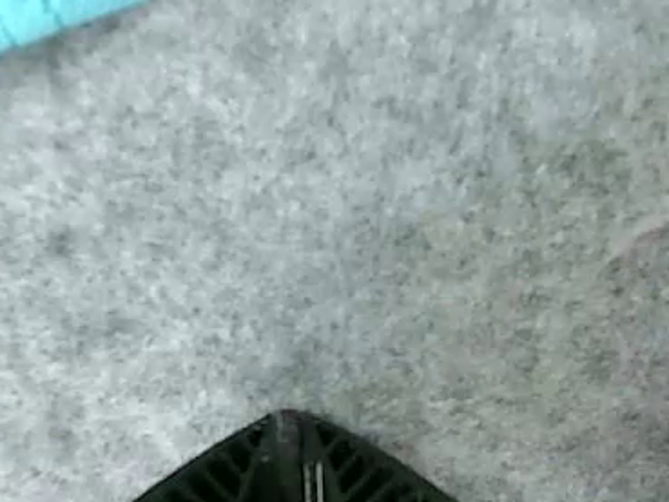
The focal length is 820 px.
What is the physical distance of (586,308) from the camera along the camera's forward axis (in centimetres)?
11.9

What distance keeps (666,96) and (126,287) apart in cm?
8.0

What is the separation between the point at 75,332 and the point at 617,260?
0.079 meters

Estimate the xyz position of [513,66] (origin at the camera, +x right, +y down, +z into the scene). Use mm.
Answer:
(24, -25, 114)

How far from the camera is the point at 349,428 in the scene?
0.122 m

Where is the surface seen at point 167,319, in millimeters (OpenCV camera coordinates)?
(-24, 10, 119)

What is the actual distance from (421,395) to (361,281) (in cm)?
1.9

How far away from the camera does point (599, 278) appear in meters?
0.119

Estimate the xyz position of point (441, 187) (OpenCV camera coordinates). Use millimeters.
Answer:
(15, -9, 117)

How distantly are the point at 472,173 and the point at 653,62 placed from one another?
2.8cm

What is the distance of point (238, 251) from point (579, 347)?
51mm

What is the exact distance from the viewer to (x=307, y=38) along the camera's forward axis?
114mm

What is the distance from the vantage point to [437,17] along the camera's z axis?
4.46 inches

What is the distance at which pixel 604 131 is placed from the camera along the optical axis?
116 millimetres

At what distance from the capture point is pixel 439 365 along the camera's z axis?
0.120 m

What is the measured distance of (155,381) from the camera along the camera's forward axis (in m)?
0.120

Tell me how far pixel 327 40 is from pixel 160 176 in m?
0.030

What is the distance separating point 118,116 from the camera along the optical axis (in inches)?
4.53
